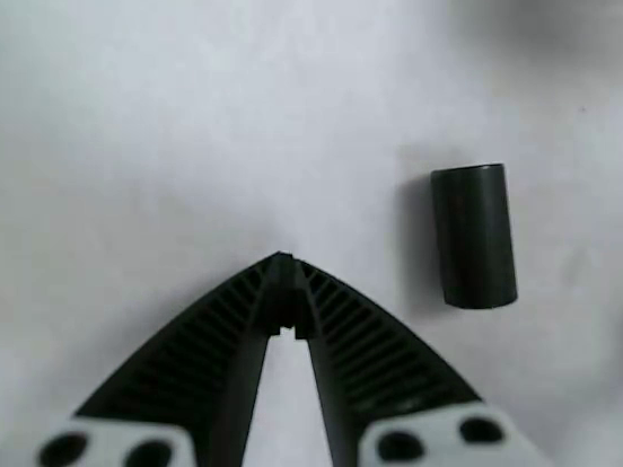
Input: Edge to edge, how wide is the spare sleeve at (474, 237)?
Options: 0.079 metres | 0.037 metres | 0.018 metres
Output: 0.018 metres
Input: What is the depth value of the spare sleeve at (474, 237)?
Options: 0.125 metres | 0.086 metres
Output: 0.125 metres
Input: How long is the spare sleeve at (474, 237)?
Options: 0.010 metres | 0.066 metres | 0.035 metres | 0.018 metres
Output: 0.035 metres
